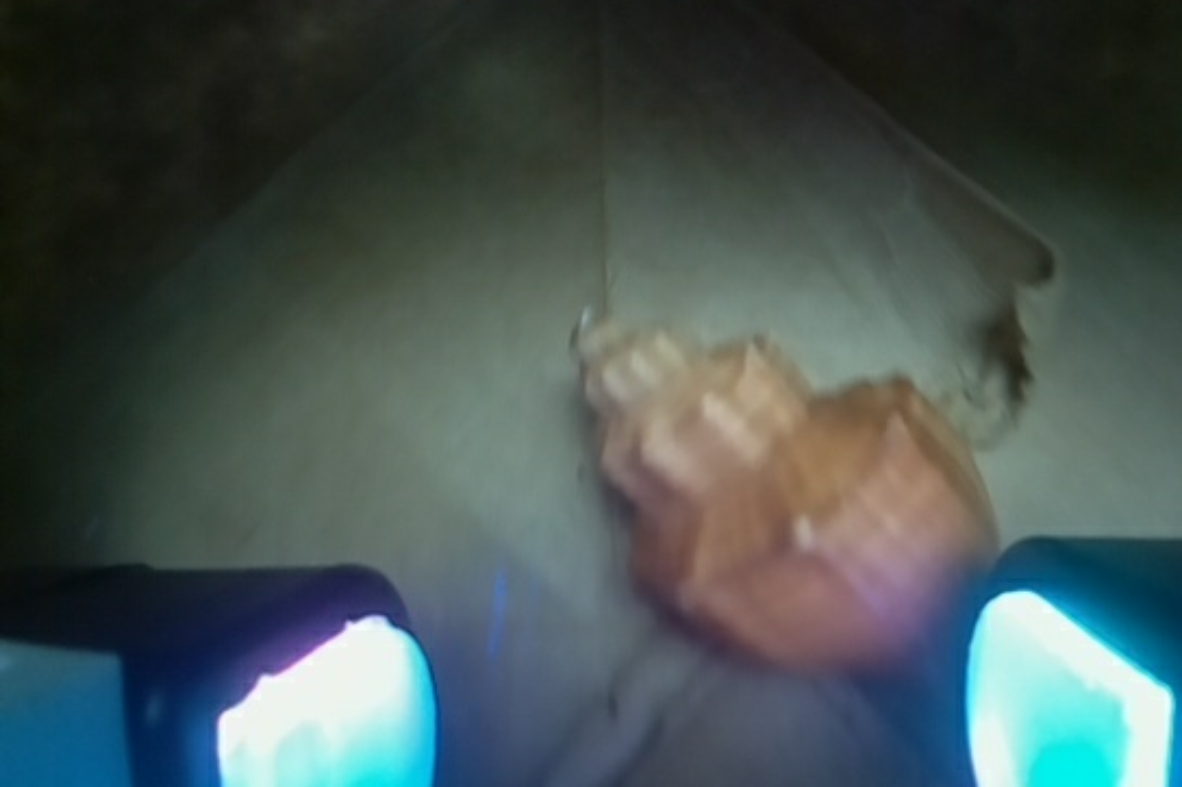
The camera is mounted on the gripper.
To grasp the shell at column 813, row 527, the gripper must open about 4 cm.
